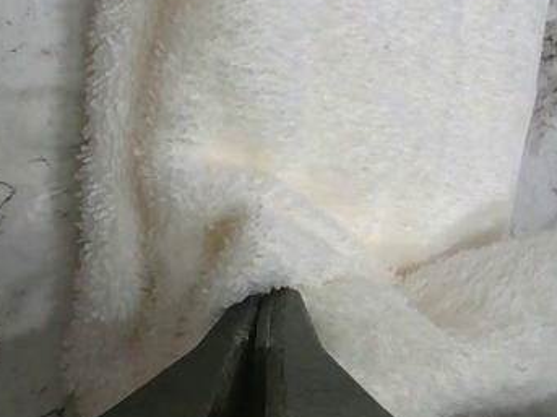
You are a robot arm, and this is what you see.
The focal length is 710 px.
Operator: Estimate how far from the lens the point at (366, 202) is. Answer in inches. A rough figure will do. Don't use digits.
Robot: six inches
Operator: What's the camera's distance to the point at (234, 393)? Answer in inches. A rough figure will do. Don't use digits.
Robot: three inches
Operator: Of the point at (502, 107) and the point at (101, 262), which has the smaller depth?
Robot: the point at (101, 262)
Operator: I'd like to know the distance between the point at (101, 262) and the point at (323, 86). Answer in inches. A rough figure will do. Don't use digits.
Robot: two inches
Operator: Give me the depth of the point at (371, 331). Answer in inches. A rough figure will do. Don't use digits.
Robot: six inches
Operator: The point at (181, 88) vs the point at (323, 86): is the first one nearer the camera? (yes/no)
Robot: yes
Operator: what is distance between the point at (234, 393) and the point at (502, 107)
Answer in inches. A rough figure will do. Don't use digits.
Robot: five inches
